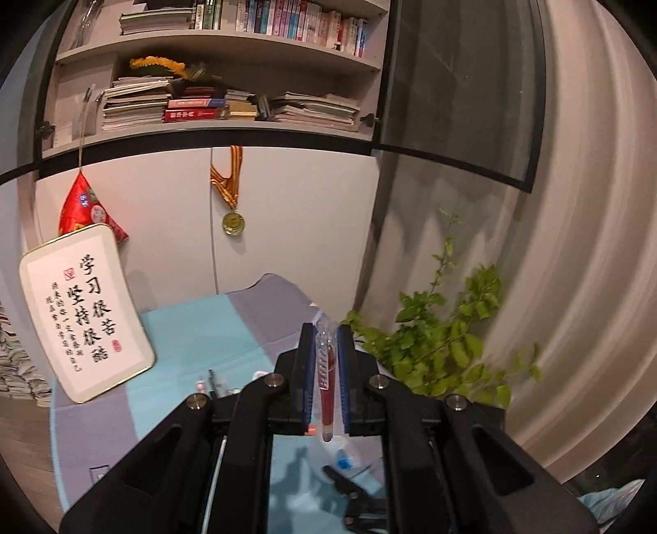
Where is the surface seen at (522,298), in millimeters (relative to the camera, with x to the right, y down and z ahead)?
(531, 82, 543)

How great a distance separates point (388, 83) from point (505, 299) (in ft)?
2.485

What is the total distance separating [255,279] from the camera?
0.744 m

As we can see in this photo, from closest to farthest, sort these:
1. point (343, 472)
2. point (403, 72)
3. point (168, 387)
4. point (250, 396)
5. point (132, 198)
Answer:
point (250, 396), point (343, 472), point (168, 387), point (132, 198), point (403, 72)

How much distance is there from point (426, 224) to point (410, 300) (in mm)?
318

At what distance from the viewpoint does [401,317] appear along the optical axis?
0.627 metres

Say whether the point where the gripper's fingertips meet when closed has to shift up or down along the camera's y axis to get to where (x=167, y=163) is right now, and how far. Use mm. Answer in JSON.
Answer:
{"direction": "up", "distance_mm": 278}

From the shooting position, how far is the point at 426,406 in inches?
2.64

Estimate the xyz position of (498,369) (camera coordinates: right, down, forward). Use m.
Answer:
(0.553, 0.330, 0.642)

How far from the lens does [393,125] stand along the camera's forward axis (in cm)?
72.5

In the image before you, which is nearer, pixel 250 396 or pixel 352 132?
pixel 250 396

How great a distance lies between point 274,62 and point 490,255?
93.4cm

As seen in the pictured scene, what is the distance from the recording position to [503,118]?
16.99 inches

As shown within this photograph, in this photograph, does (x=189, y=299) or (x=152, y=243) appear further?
(x=189, y=299)

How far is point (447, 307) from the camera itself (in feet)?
2.414

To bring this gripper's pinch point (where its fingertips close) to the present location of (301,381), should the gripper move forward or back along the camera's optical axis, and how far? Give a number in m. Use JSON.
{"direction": "back", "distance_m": 0.049}

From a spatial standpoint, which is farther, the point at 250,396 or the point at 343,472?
the point at 343,472

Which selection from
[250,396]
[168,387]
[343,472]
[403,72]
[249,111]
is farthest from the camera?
[403,72]

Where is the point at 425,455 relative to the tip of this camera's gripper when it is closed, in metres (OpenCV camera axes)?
(0.023, 0.010, -0.085)

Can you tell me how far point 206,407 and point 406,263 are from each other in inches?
36.28

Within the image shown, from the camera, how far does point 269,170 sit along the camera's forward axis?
61.2cm

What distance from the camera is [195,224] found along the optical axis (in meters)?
0.570

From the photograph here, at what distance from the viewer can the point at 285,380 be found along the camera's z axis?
0.080m

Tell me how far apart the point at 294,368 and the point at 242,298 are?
0.475 m

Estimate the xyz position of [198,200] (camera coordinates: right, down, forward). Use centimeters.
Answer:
(-32.5, -16.7, 54.7)

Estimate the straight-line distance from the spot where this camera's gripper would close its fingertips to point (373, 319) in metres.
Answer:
1.022

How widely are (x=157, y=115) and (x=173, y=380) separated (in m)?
0.596
